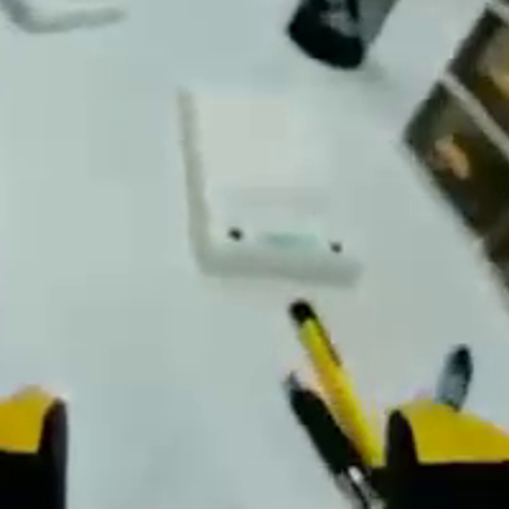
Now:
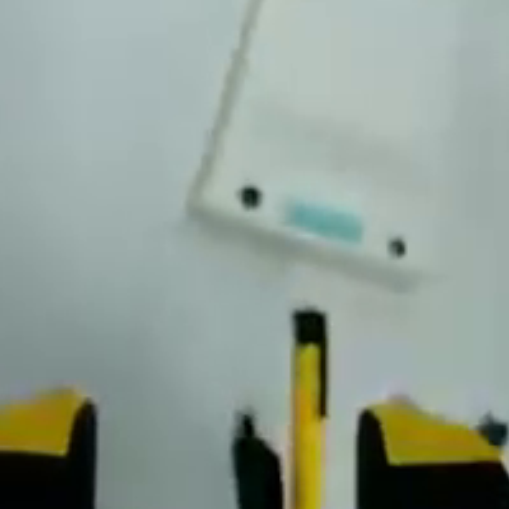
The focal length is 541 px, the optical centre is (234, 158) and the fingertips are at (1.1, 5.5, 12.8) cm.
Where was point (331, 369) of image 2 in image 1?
[329, 336]
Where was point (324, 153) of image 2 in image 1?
[271, 202]
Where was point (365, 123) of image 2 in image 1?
[285, 182]
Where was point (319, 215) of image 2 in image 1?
[282, 237]
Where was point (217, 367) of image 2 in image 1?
[254, 350]
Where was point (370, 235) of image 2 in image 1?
[317, 244]
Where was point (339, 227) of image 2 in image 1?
[297, 242]
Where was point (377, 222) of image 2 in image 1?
[319, 235]
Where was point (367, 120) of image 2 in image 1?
[286, 180]
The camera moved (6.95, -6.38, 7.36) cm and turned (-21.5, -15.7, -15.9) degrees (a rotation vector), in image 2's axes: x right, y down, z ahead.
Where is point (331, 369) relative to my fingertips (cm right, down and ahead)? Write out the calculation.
Match in image 1: (329, 336)
Lens distortion: significant, but it mostly cancels in the depth
Corrected for the turn = (329, 336) rotated by (21.5, 15.7, 15.9) degrees = (455, 174)
Disparity in y = 174 - 369 = -195 px
Pixels from centre = 174 - 158 = 16 px
Depth = (focal length × move down - pixels from centre × move ahead) / disparity = (541 × (-6.38) - 16 × 7.36) / (-195) = (-3451.58 - 117.76) / (-195) = -3569.34 / (-195) = 18.3 cm
Right of the camera ≈ 3.5 cm
Down from the camera ≈ 7.7 cm
Offset = (right, down, depth) - fingertips = (3.5, 7.7, 18.3) - (1.1, 5.5, 12.8) = (2.4, 2.2, 5.5) cm
Is that point where the fingertips would close? no
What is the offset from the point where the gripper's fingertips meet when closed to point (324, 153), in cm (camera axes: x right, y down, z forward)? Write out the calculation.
Match in image 1: (271, 202)
Lens distortion: small
Corrected for the turn = (271, 202) rotated by (21.5, 15.7, 15.9) degrees = (446, 24)
Disparity in y = 24 - 153 = -129 px
Pixels from centre = 24 - 158 = -134 px
Depth = (focal length × move down - pixels from centre × move ahead) / disparity = (541 × (-6.38) - (-134) × 7.36) / (-129) = (-3451.58 - (-986.24)) / (-129) = -2465.34 / (-129) = 19.1 cm
Right of the camera = (x - centre x) × depth / focal length = (324 - 234) × 19.1 / 541 = 3.2 cm
Down from the camera = (y - centre y) × depth / focal length = (153 - 158) × 19.1 / 541 = -0.2 cm
Offset = (right, down, depth) - fingertips = (3.2, -0.2, 19.1) - (1.1, 5.5, 12.8) = (2.1, -5.7, 6.3) cm
Is that point where the fingertips would close? no
